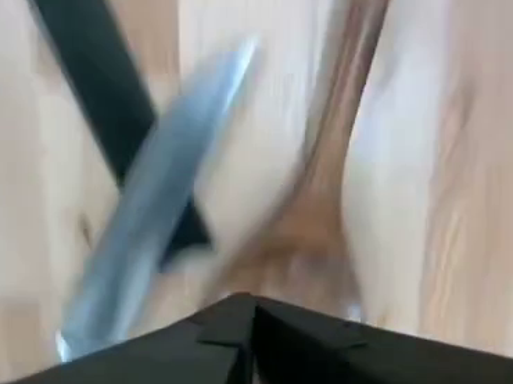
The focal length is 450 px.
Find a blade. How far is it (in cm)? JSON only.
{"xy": [103, 309], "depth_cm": 16.1}
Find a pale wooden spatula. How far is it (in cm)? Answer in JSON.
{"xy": [291, 268], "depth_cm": 16.1}
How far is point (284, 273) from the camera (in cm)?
16.2
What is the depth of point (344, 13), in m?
0.143
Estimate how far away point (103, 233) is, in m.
0.157
